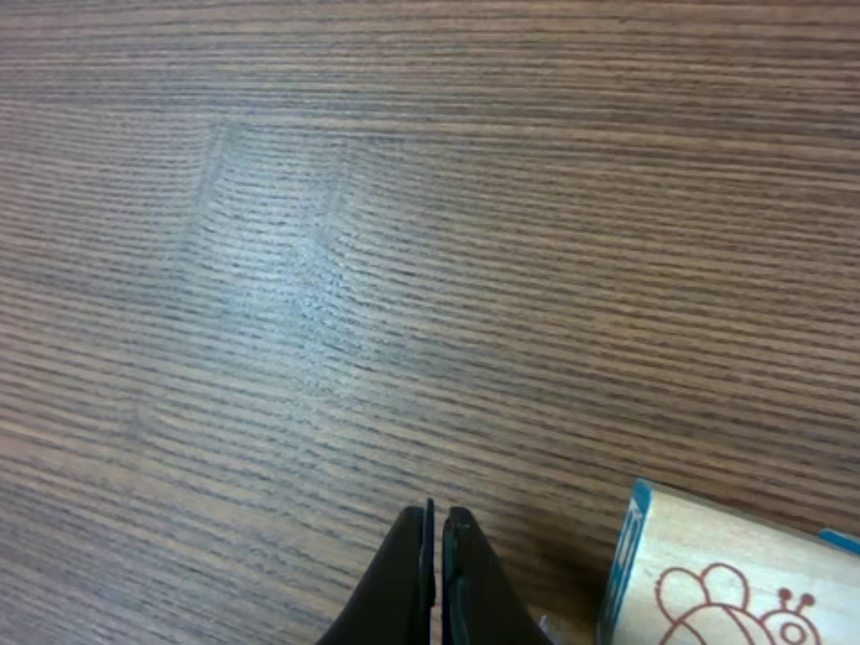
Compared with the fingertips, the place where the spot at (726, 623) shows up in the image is lower.
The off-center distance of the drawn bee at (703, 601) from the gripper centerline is 3.6 cm right.
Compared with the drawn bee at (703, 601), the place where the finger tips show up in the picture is higher.
